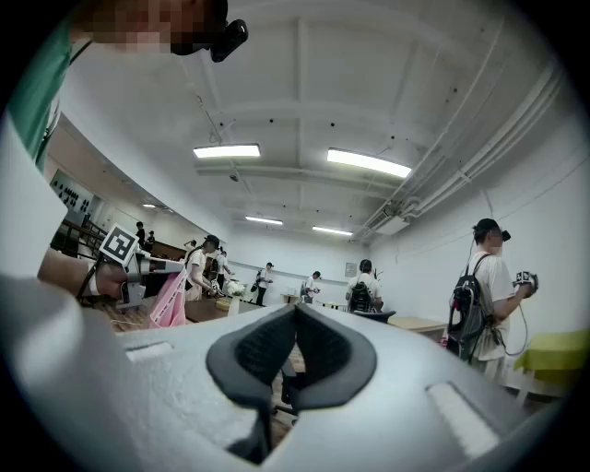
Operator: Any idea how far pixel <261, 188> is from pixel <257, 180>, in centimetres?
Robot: 35.8cm
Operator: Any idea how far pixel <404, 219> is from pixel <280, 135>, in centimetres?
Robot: 340.6cm
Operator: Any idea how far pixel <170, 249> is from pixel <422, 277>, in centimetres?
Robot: 816.6cm
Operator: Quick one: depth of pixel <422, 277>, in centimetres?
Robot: 239.4cm
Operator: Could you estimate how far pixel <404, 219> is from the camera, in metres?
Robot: 2.898m
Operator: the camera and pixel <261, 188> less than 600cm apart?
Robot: yes
